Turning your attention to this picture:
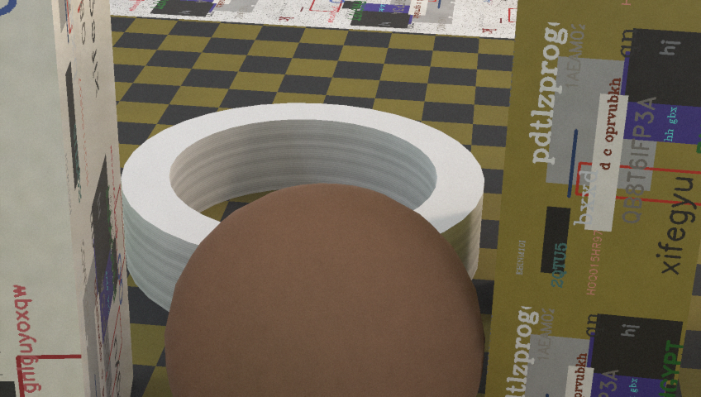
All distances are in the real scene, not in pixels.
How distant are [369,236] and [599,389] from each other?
57 millimetres

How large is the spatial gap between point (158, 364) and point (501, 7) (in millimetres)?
2303

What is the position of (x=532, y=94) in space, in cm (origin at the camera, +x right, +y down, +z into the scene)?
(3.3, -1.9, 23.4)

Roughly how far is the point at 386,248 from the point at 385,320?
15mm

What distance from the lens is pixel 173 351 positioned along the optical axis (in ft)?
0.843

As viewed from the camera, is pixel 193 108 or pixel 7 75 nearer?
pixel 7 75

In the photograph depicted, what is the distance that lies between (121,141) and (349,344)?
0.223 metres

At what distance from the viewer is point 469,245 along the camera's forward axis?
1.158 feet

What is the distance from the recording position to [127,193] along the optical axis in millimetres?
353

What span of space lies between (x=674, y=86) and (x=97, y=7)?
0.365ft

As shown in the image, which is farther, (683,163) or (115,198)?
(115,198)

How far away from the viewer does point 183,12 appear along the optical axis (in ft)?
8.166

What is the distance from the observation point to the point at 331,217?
0.251 metres

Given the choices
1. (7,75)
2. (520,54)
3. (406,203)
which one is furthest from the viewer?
(406,203)

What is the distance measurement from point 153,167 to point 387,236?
0.441 ft

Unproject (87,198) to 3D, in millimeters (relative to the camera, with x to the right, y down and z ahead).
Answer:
(-48, 0, 237)

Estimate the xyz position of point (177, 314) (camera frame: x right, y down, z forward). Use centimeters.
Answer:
(-3.4, 2.3, 25.7)

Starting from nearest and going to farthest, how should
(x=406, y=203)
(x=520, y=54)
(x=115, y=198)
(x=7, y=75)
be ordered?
1. (x=7, y=75)
2. (x=520, y=54)
3. (x=115, y=198)
4. (x=406, y=203)

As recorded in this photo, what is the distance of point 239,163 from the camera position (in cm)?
40.1

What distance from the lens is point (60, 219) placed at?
0.216 m

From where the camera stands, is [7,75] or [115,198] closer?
[7,75]

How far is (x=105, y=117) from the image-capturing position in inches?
10.43

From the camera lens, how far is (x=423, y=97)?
1.589 feet
